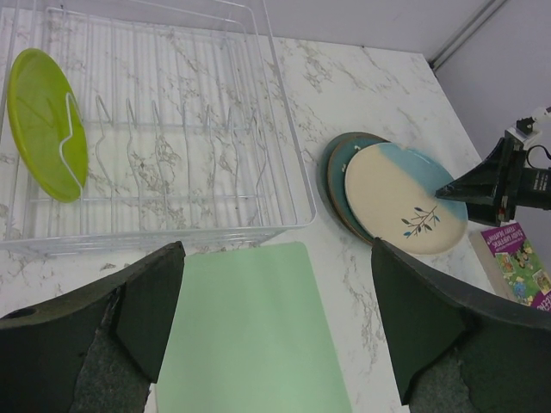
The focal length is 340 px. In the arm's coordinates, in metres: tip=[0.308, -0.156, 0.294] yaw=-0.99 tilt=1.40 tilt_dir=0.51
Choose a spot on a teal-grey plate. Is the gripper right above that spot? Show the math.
Teal-grey plate: pixel (345, 145)
Going straight down, the gripper lands at: (189, 336)
Error right in the image ≈ 0.213 m
Error up in the image ≈ 0.305 m
Image right, in the arm's axes = (cos(yaw), sin(yaw)) = (cos(-0.99), sin(-0.99)) = (0.549, -0.836)
Image up, in the arm's axes = (-sin(yaw), cos(yaw)) = (0.836, 0.549)
Move = error right * image right + error up * image up = 0.213 * (0.549, -0.836) + 0.305 * (0.836, 0.549) = (0.372, -0.011) m
New position = tip + move = (0.308, -0.156) + (0.372, -0.011) = (0.680, -0.167) m
Length of the move = sqrt(0.372^2 + (-0.011)^2) = 0.372 m
Lined up (within 0.02 m)? 0.372 >= 0.02, so no
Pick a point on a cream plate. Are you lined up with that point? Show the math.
Cream plate: pixel (393, 181)
Going straight down, the gripper lands at: (189, 336)
Error right in the image ≈ 0.292 m
Error up in the image ≈ 0.248 m
Image right, in the arm's axes = (cos(yaw), sin(yaw)) = (cos(-0.99), sin(-0.99)) = (0.549, -0.836)
Image up, in the arm's axes = (-sin(yaw), cos(yaw)) = (0.836, 0.549)
Move = error right * image right + error up * image up = 0.292 * (0.549, -0.836) + 0.248 * (0.836, 0.549) = (0.368, -0.108) m
New position = tip + move = (0.308, -0.156) + (0.368, -0.108) = (0.676, -0.264) m
Length of the move = sqrt(0.368^2 + (-0.108)^2) = 0.384 m
Lined up (within 0.02 m)? 0.384 >= 0.02, so no
